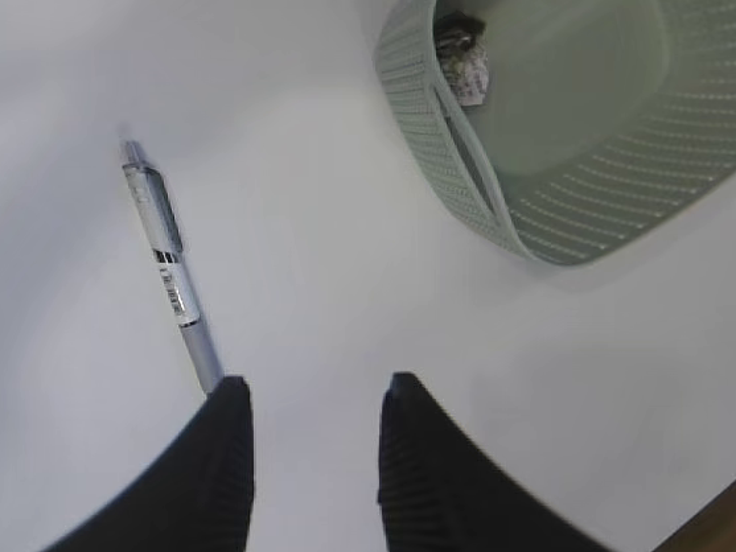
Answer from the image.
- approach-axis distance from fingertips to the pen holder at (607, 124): 28 cm
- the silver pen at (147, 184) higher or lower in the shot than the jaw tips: Higher
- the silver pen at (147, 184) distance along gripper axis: 20 cm
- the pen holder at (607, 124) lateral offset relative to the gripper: Right 18 cm
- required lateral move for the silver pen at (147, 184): Left
